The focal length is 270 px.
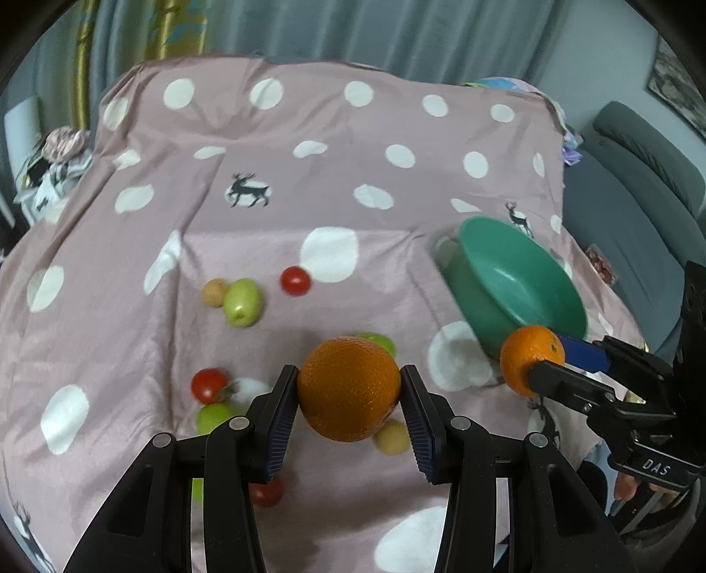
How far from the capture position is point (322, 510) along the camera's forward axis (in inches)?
5.85

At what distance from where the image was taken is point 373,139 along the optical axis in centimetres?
52.0

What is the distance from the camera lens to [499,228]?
333 mm

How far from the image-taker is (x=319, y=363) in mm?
101

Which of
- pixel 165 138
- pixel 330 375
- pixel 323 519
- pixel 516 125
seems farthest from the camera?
pixel 516 125

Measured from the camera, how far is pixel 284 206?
1.148ft

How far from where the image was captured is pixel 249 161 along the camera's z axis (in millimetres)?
416

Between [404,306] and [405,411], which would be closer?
[405,411]

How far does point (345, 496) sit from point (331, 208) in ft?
1.14

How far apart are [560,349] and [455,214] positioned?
39.5 cm

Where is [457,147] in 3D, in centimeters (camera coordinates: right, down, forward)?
(26.1, -37.6, 55.1)

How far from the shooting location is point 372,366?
0.331 ft

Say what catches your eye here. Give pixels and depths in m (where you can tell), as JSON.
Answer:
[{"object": "pink dotted cloth", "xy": [265, 212], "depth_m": 0.330}, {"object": "bowl", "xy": [516, 282], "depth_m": 0.359}, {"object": "grey armchair", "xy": [640, 186]}]

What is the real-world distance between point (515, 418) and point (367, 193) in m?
0.38

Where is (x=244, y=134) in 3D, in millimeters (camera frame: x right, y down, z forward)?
(-218, -343, 451)

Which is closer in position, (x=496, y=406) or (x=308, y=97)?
(x=496, y=406)

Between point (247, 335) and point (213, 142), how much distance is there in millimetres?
451

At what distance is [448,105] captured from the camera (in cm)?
52.5
